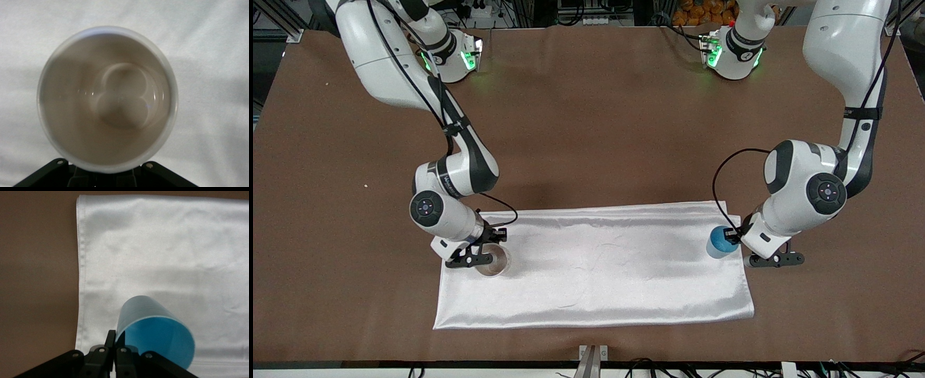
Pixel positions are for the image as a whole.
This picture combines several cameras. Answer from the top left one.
> what is distance of the white mug at (107, 97) to the camera
Tell me briefly.
Somewhere near 186mm.
> The spot at (168, 31) is it farther from camera than the spot at (125, 160)? Answer yes or no.
Yes.
> Find the distance between the white mug at (107, 97) and the spot at (168, 31). Tell me briefly.
110mm or so.
> Camera distance of the spot at (220, 17)? Tell me briefly.
About 175mm from the camera.
> hey which is further back, the spot at (49, 29) or the spot at (138, 146)
Tell me briefly.
The spot at (49, 29), it's more distant.
